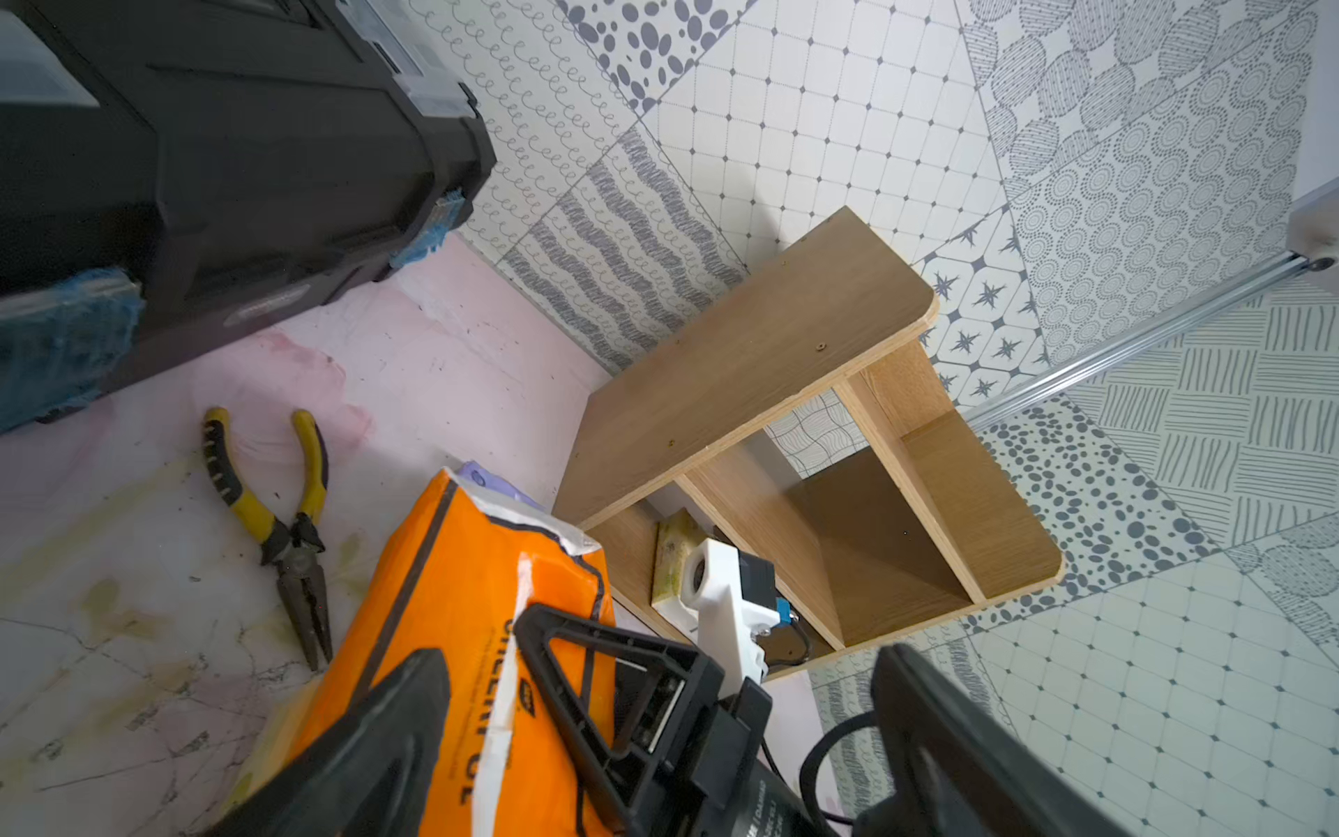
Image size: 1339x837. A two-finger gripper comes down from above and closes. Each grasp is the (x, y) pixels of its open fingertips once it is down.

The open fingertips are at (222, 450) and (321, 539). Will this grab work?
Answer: No

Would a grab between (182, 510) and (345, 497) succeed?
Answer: Yes

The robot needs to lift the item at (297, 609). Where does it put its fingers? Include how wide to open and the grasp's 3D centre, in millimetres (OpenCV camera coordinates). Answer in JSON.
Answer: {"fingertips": [[193, 529], [343, 502]], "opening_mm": 81, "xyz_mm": [-248, 64, 302]}

